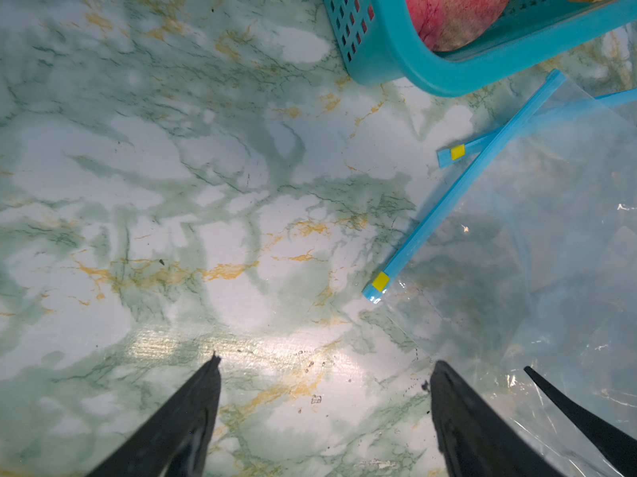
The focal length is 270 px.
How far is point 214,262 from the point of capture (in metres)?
0.19

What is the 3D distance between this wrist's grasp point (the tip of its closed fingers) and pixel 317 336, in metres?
0.13

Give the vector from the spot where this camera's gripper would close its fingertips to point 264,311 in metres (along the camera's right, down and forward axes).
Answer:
(-0.042, 0.006, 0.110)

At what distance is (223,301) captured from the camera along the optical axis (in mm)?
198

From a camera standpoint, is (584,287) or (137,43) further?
(584,287)

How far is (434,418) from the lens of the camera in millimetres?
95

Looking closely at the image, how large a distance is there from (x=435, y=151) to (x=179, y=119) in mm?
208

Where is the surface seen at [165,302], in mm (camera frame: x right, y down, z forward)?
(-105, 40, 186)

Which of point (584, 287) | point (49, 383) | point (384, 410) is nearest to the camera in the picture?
point (49, 383)

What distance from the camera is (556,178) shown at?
0.29 m

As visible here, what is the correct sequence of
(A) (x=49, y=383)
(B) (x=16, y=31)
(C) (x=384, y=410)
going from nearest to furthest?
(B) (x=16, y=31), (A) (x=49, y=383), (C) (x=384, y=410)

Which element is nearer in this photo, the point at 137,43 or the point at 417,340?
the point at 137,43

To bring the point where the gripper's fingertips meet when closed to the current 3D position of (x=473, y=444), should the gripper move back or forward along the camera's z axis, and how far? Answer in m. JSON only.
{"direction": "back", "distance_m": 0.026}

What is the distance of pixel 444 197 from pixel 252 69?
18.7cm

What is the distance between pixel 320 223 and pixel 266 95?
0.10 m

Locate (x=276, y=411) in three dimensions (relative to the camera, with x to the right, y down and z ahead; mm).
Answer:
(-34, 129, 221)

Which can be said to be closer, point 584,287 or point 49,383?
point 49,383

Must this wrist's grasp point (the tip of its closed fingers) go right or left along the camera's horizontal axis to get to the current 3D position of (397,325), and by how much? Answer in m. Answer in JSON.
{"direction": "right", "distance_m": 0.071}

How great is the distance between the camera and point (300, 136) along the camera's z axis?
0.653ft

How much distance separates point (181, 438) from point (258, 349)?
0.14 m

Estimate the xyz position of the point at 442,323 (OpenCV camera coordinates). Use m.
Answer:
(0.121, 0.077, 0.263)

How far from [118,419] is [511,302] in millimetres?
360

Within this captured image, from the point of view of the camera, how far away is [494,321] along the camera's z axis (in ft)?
0.93

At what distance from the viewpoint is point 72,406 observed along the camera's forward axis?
17.8cm

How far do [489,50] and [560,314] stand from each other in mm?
326

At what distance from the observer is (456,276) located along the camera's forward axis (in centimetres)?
26.2

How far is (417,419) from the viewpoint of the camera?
0.878 feet
